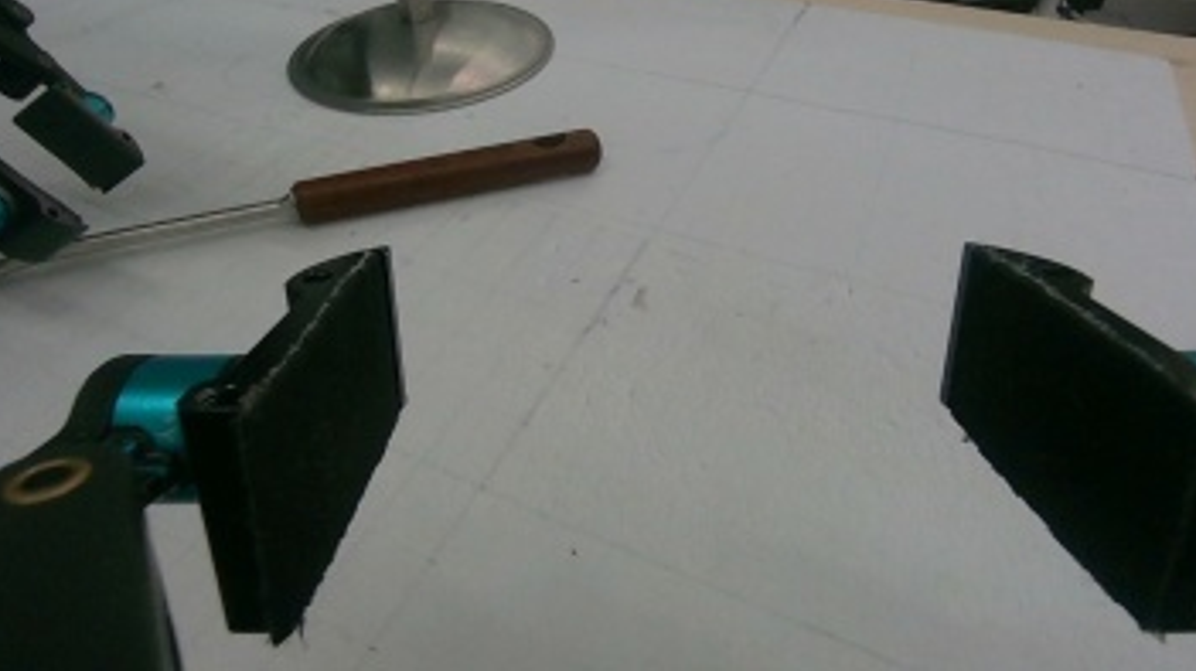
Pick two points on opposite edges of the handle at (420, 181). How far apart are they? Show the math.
Physical size ≈ 12.3 cm
Opposite edges: (297, 204), (598, 148)
Apparent size = √((598 - 297)² + (204 - 148)²) = 306 px
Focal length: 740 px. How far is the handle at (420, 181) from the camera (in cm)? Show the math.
Depth = focal length × physical size / apparent size = 740 × 12.3 / 306 = 29.7 cm
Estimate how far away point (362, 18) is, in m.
0.44
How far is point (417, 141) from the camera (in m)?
0.35
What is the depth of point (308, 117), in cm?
36.7
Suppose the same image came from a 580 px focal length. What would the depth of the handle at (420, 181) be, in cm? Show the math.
Depth = focal length × physical size / apparent size = 580 × 12.3 / 306 = 23.3 cm
